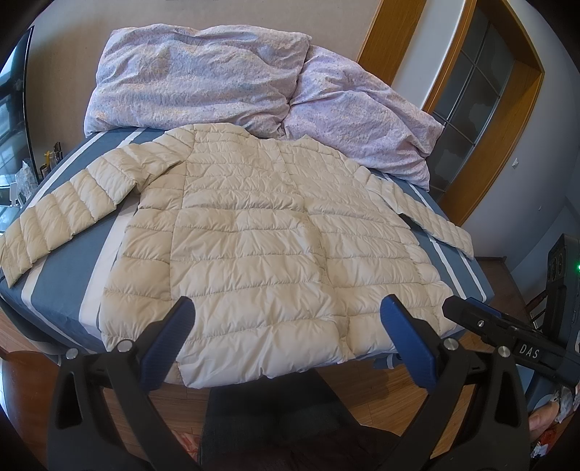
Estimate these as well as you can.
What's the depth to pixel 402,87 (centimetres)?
65 cm.
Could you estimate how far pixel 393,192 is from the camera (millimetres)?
541 mm.
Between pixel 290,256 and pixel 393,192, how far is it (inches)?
16 in.
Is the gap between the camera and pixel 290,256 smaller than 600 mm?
Yes.
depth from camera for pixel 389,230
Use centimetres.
40 cm.
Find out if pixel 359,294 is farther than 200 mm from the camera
Yes.
